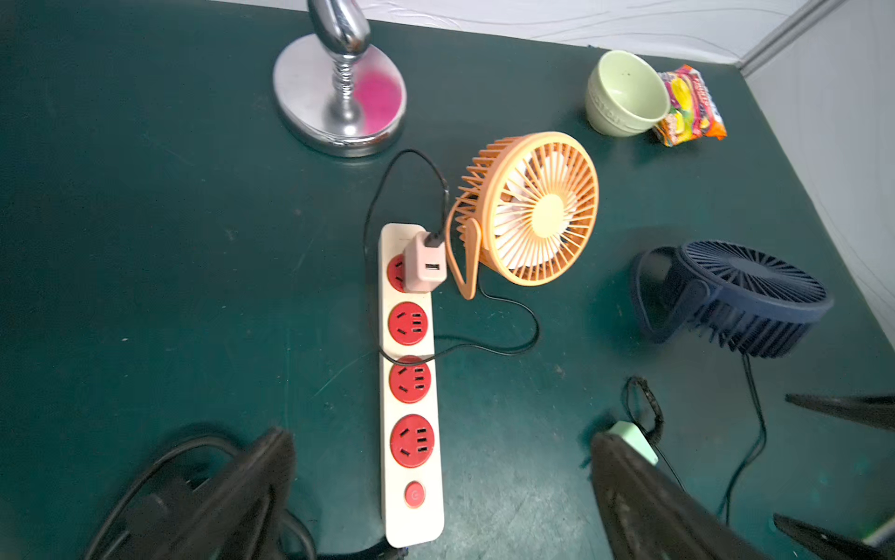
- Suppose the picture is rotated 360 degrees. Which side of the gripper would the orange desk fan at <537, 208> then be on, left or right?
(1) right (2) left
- 1
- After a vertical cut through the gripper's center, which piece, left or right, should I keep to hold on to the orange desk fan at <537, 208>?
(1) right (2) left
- 1
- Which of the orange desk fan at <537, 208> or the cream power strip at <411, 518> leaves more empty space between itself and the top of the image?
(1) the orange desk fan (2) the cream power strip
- 2
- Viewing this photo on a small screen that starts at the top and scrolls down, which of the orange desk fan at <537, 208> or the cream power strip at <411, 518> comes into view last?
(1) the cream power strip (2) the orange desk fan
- 1
